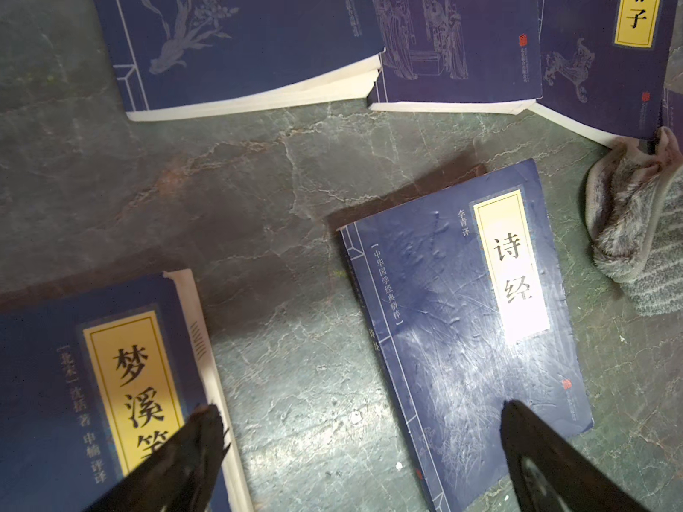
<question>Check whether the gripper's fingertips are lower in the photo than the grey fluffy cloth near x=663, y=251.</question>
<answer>yes</answer>
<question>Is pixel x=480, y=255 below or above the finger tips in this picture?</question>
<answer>above</answer>
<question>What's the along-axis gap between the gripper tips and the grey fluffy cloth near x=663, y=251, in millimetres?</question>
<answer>142 mm</answer>
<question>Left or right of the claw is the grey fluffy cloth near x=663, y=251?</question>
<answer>right</answer>
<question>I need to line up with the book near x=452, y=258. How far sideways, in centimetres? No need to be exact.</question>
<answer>6 cm right</answer>
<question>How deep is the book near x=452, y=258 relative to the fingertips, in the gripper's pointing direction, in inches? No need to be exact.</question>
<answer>4 in</answer>
